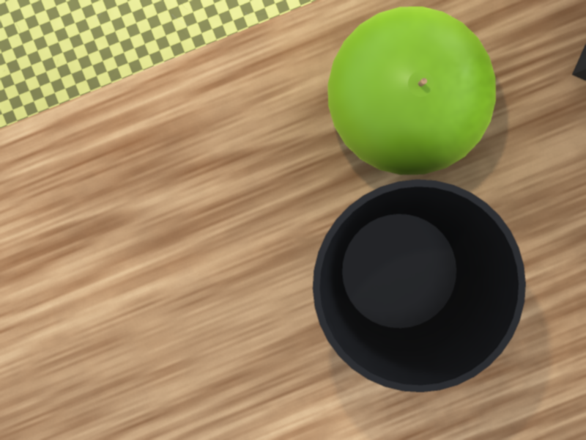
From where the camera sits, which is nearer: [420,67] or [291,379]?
[420,67]

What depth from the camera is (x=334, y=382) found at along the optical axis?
50.1 centimetres

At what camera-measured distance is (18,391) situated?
501mm

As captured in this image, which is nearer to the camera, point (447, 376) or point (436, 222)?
point (447, 376)

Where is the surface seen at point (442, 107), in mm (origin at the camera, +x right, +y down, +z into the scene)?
(64, -48, 428)

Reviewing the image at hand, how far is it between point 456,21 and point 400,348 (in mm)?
151

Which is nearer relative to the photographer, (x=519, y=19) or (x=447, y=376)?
(x=447, y=376)

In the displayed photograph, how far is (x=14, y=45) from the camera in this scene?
3.805ft

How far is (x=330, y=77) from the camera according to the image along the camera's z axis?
45.5cm

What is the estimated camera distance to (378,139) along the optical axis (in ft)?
1.435

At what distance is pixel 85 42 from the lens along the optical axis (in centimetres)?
116.0

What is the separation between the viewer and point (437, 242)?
1.625 ft

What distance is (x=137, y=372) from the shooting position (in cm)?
50.1

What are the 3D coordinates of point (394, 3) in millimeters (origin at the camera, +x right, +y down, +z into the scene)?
(50, -108, 496)

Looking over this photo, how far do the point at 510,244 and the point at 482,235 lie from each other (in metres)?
0.027

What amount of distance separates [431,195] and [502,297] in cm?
5.4

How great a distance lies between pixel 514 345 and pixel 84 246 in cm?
22.1

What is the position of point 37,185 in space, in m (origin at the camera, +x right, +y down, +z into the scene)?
(-0.128, -0.017, 0.498)

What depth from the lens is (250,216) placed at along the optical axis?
0.499 m

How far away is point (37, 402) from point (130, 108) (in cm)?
15.5

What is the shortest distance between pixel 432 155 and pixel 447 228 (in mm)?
53
